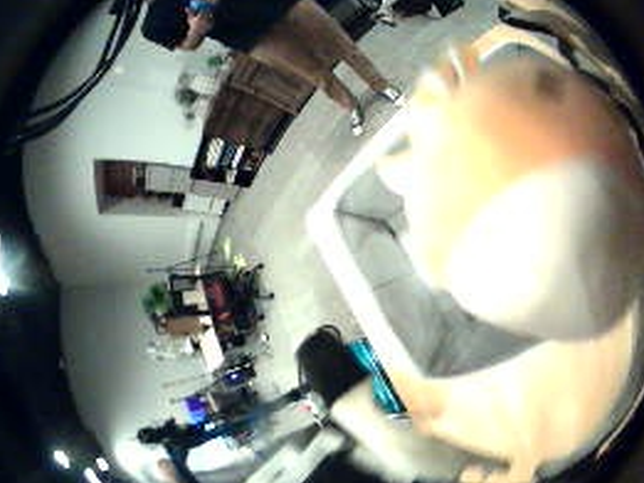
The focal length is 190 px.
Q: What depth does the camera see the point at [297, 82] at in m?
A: 1.47m.
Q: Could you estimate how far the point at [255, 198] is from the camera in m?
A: 2.34m.
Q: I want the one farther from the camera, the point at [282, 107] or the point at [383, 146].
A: The point at [282, 107].
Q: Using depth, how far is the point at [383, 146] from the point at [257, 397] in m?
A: 3.71m.
